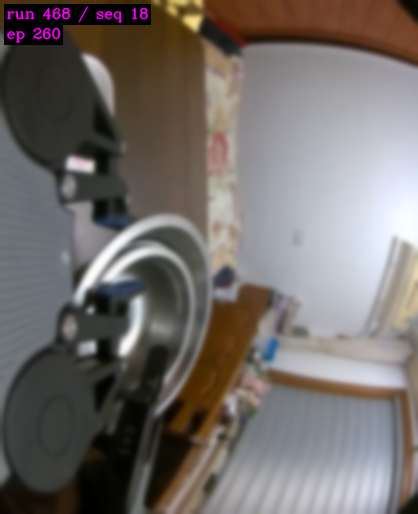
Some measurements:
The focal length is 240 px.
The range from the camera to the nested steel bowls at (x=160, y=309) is 21.9 cm.
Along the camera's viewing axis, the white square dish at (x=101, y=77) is 17.8 cm out.
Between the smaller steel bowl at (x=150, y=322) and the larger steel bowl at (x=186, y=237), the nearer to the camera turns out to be the larger steel bowl.
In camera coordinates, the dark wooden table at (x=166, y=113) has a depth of 33.3 cm.
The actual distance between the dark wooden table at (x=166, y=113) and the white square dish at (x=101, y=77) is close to 17.1 cm.
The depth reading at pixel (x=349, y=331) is 216.6 cm.
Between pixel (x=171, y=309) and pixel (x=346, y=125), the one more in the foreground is pixel (x=171, y=309).
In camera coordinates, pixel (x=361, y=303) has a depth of 201.5 cm.
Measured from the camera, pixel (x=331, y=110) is 154.0 cm away.
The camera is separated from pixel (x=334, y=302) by 216.7 cm.
